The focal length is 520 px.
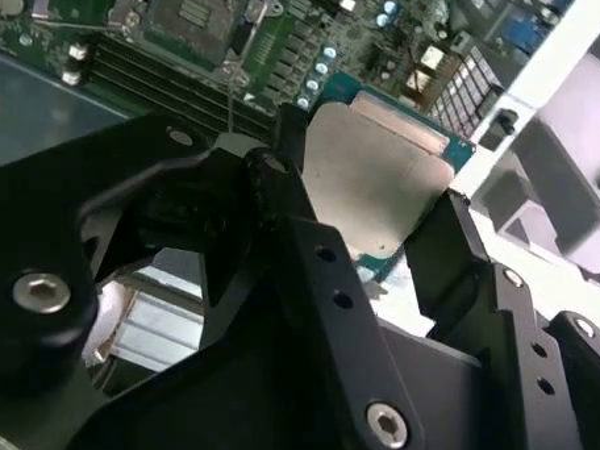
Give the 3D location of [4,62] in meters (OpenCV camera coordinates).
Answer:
(-0.207, -0.114, 0.370)

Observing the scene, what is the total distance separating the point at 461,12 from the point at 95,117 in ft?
0.847

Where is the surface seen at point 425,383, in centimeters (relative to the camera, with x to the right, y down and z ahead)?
(2.0, 2.5, 8.3)

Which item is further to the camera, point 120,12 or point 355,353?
point 120,12

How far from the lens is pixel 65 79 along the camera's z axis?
363 millimetres

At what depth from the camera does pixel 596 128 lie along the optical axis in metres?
0.376

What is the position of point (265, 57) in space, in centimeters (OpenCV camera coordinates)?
(-2.4, -11.7, 35.9)

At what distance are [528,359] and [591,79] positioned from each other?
0.340 metres

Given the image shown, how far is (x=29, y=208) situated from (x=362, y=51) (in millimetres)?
309

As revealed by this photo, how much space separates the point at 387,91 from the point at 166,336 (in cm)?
35.1

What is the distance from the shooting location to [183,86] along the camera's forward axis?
1.231 ft

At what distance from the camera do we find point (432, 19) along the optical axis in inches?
13.07

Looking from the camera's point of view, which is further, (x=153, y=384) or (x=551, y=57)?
(x=551, y=57)

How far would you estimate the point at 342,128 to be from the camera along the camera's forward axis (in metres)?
0.137

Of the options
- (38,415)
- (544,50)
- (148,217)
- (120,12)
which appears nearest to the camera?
(38,415)

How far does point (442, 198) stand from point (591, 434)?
0.071 meters

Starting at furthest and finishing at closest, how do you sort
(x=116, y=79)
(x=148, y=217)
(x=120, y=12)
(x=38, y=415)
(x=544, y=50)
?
1. (x=116, y=79)
2. (x=120, y=12)
3. (x=544, y=50)
4. (x=148, y=217)
5. (x=38, y=415)

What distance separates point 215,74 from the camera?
36.8 centimetres

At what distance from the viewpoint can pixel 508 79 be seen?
21.1cm

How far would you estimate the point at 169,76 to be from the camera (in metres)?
0.372

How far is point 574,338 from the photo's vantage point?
0.108 metres

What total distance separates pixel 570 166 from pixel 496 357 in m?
0.273

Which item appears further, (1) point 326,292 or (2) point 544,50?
(2) point 544,50
